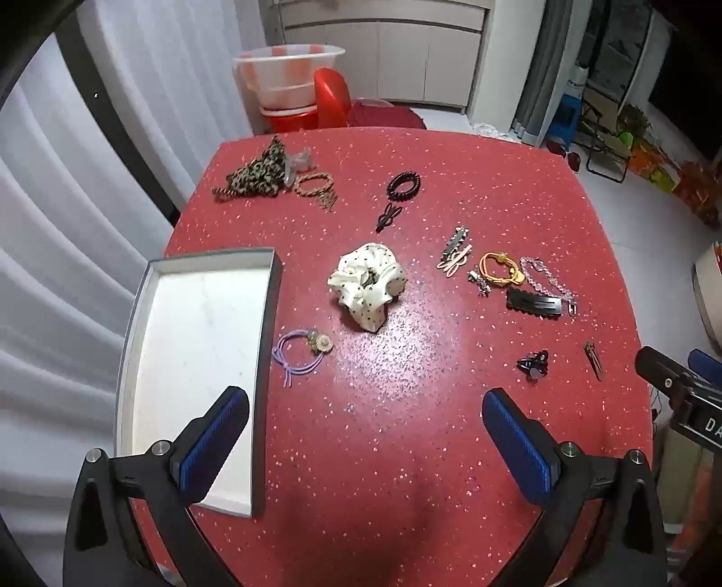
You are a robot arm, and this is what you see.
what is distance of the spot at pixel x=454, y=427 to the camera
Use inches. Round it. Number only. 10
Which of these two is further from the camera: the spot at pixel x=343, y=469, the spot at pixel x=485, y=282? spot at pixel x=485, y=282
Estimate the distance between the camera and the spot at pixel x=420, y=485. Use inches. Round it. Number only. 9
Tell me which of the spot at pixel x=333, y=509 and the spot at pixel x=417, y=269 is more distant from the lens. spot at pixel x=417, y=269
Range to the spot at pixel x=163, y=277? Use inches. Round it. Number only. 13
